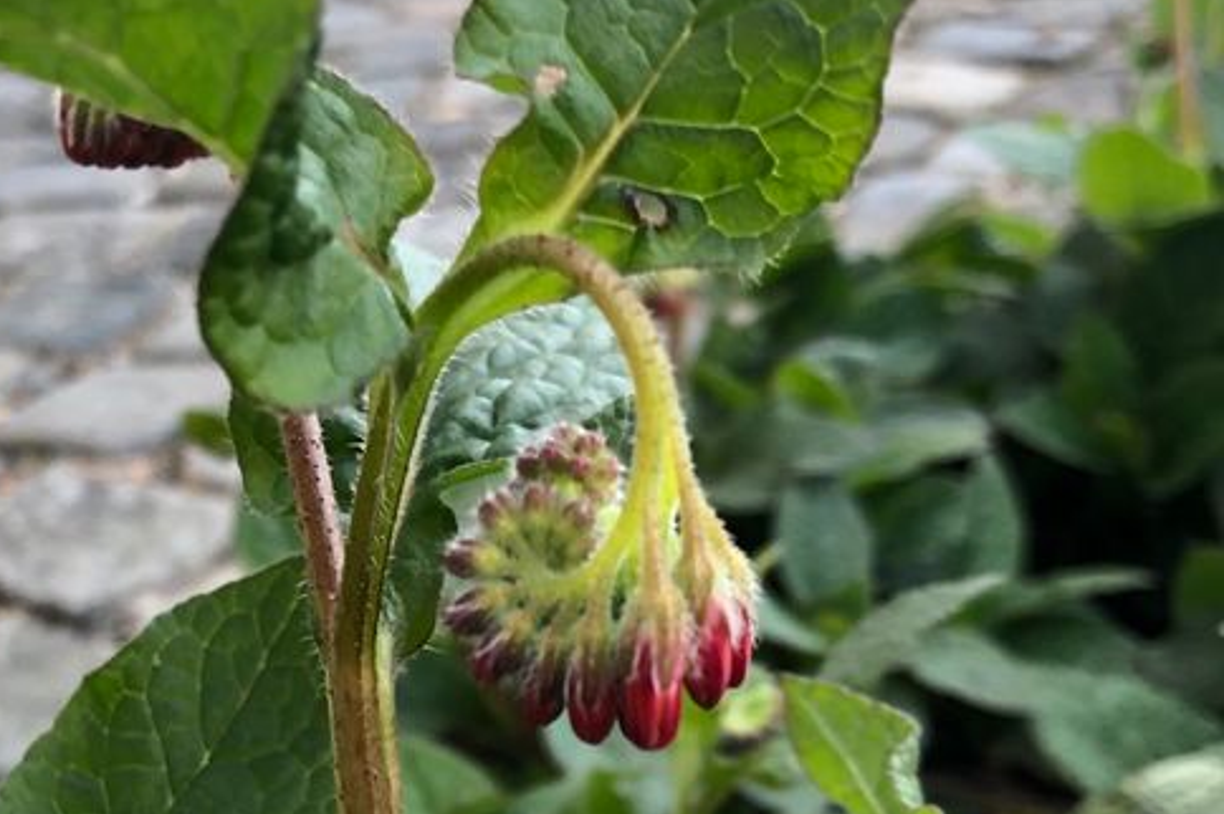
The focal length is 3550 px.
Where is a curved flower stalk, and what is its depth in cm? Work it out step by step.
Pixel: (608, 575)
Endpoints: (598, 741), (628, 297)
Apparent size = √((628 − 598)² + (741 − 297)²) = 445 px
Physical size ≈ 3.7 cm
Distance = focal length × physical size / apparent size = 3550 × 3.7 / 445 = 29.5 cm
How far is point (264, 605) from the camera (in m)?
0.344
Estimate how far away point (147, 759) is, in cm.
34.5
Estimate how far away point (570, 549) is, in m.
0.306
